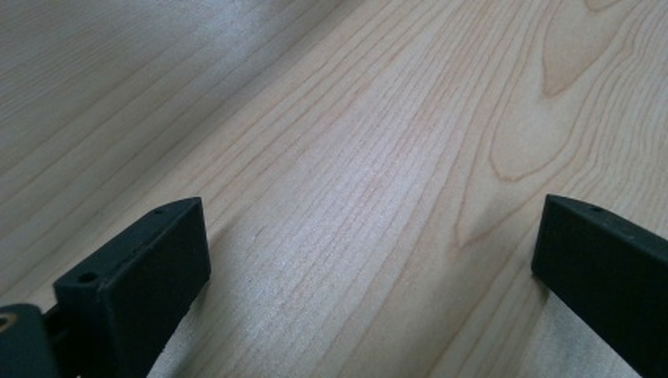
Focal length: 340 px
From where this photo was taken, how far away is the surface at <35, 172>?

11.4 centimetres

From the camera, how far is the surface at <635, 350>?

6.2 centimetres

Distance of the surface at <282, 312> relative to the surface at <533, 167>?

9.2 centimetres

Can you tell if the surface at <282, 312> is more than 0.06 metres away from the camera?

yes

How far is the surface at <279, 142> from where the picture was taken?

11.8 centimetres

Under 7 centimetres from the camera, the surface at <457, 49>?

no

